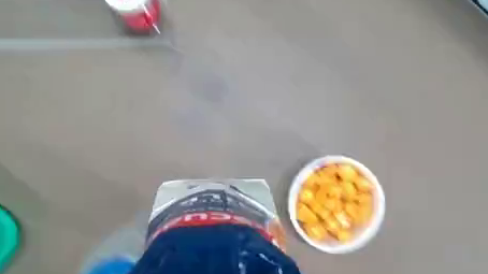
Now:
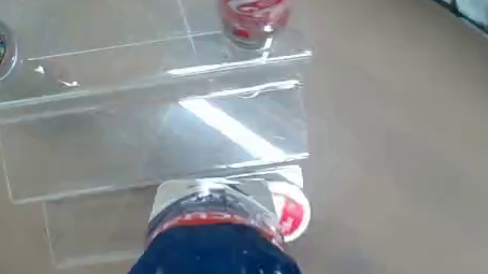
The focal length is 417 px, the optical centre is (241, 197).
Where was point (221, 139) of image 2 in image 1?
out of view
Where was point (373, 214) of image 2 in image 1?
[234, 40]
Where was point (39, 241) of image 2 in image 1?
out of view
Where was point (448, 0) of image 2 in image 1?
out of view
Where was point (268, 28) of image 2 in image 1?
out of view
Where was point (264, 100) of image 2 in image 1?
out of view
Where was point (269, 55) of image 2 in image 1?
out of view
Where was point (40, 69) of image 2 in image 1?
out of view
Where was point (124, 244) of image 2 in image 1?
[7, 39]
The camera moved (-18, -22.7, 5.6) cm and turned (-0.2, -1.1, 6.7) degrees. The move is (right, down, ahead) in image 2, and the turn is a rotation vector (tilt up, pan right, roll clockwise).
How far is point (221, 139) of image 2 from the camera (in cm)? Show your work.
Match in image 1: out of view, so can't triangulate
Depth ~ 39.9 cm
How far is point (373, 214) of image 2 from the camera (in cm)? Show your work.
Match in image 1: (234, 40)
Lens distortion: small
Corrected for the turn = (234, 40) rotated by (0.2, 1.1, -6.7) degrees = (224, 40)
Disparity in y = 40 - 214 = -174 px
Pixels from centre = 40 - 197 = -157 px
Depth = (focal length * move down - pixels from centre * move ahead) / disparity = (417 * (-22.7) - (-157) * 5.6) / (-174) = (-9465.9 - (-879.2)) / (-174) = -8586.7 / (-174) = 49.3 cm
